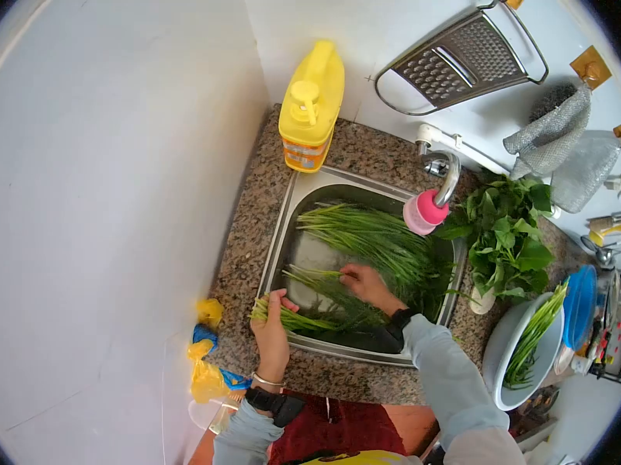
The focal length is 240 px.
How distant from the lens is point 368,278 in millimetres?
468

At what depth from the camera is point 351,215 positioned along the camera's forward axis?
22.31 inches

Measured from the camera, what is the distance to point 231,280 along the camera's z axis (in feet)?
1.381

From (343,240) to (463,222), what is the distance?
0.290 metres

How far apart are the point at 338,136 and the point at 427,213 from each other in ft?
0.908

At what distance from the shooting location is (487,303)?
1.404ft

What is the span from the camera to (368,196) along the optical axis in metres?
0.567

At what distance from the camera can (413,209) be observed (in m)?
0.270

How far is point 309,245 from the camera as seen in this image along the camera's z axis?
0.575 metres

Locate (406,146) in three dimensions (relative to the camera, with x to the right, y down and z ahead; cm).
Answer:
(20.5, -18.3, 45.8)

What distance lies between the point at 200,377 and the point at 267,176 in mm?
455

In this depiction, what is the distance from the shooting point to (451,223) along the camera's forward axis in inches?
17.98

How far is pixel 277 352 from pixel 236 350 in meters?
0.138

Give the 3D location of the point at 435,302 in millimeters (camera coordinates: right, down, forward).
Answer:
(294, 163, 490)

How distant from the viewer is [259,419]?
0.917 feet

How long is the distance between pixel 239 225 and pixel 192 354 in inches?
10.60

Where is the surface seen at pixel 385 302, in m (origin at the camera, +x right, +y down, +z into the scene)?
(0.141, 0.130, 0.421)
